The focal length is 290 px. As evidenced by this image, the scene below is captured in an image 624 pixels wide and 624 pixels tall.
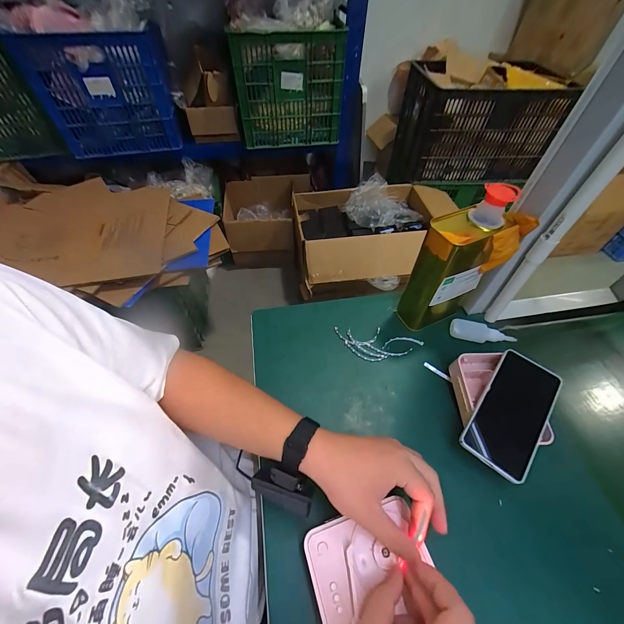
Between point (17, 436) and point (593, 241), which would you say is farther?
point (593, 241)

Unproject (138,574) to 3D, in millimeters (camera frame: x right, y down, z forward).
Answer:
(-152, 230, 253)

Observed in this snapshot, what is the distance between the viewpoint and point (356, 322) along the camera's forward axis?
0.520m

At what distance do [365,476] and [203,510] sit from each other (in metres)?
0.193

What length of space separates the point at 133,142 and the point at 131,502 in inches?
56.49

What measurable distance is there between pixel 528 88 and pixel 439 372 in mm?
1346

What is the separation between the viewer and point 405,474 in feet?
0.987

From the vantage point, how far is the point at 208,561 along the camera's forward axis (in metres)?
0.326

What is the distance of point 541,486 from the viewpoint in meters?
0.386

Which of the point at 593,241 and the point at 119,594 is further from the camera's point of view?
the point at 593,241

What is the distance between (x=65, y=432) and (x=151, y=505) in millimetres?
115

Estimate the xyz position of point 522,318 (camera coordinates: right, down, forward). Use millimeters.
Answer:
(470, 14, 645)

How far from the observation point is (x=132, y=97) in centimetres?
110.9

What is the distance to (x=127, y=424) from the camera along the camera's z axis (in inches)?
10.88

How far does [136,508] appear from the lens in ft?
0.855

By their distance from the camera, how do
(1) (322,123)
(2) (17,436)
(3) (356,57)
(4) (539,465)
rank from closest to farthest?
(2) (17,436) < (4) (539,465) < (3) (356,57) < (1) (322,123)

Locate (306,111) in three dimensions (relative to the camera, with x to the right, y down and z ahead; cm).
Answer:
(-2.3, -85.0, 122.2)

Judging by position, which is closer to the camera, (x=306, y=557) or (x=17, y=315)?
(x=17, y=315)

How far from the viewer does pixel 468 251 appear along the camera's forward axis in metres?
0.390

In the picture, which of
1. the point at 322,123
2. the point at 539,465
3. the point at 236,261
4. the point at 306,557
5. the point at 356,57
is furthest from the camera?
the point at 236,261

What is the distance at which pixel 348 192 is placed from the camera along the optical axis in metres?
1.438

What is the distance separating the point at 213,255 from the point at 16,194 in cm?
85.0

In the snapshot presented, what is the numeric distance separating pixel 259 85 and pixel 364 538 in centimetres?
145.1
